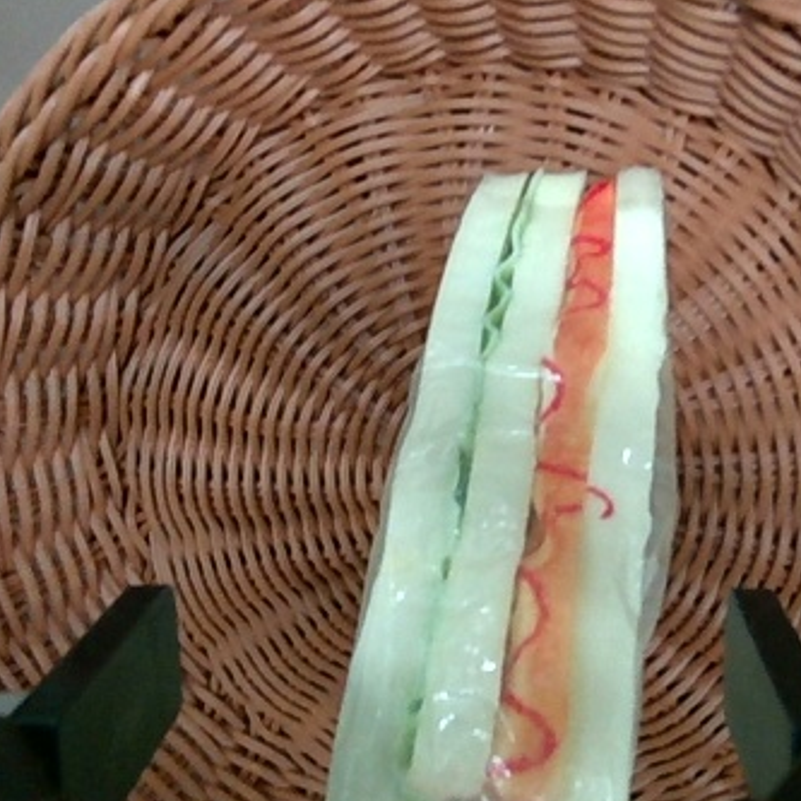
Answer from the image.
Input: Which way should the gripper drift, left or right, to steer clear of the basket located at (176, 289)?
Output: right
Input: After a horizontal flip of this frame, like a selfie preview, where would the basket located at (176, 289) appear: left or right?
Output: right
